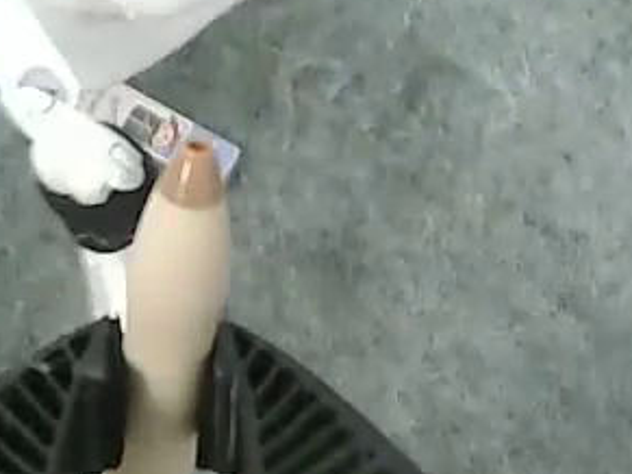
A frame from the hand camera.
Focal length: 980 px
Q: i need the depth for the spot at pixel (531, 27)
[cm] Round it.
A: 34
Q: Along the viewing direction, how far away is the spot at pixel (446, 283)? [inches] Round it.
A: 13
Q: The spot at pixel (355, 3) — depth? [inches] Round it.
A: 13
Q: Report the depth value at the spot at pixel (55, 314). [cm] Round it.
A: 31
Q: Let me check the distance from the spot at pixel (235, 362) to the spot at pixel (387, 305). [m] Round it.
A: 0.20
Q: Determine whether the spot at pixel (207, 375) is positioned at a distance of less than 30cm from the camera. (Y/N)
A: Y.
